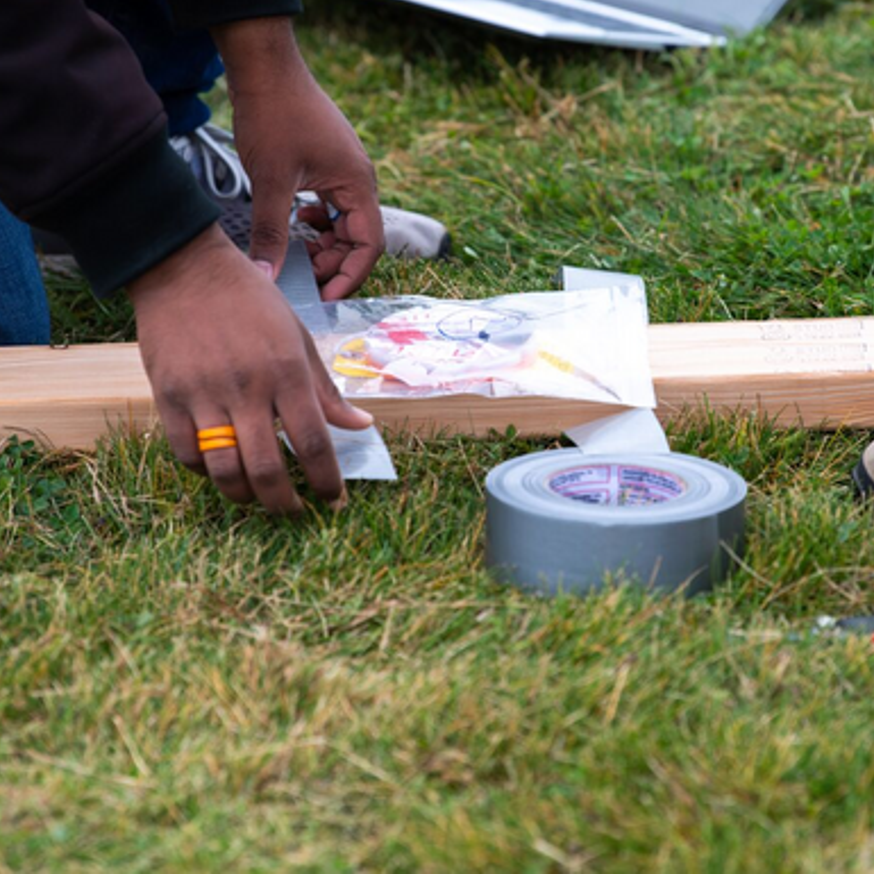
Going by longest dimension, the larger of the clear plastic bag and the gray duct tape is the clear plastic bag.
Weighing the ribbed cuff near 132,216 against the clear plastic bag for camera distance, the nearer is the ribbed cuff.
Of the pair the gray duct tape and the wooden plank near 679,371, the one farther out is the wooden plank.
